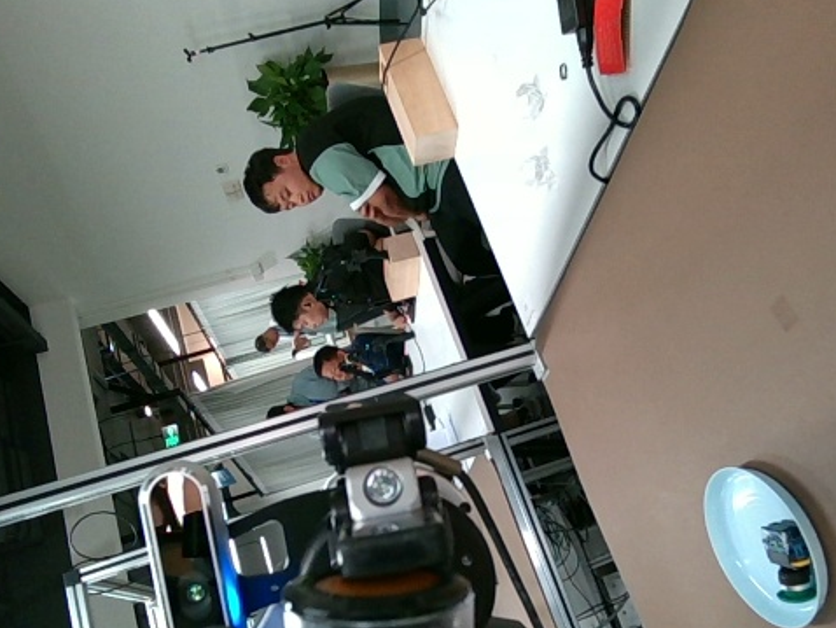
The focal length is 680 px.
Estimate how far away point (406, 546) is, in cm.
15.0
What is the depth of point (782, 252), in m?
0.613
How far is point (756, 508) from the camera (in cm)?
75.7
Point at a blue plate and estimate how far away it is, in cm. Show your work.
Pixel: (745, 499)
Edges: (727, 467), (806, 625)
Size in pixels = √((806 − 727)² + (625 − 467)²) = 177 px
Physical size ≈ 18.7 cm
Distance = focal length × physical size ÷ size in pixels = 680 × 18.7 ÷ 177 = 71.8 cm
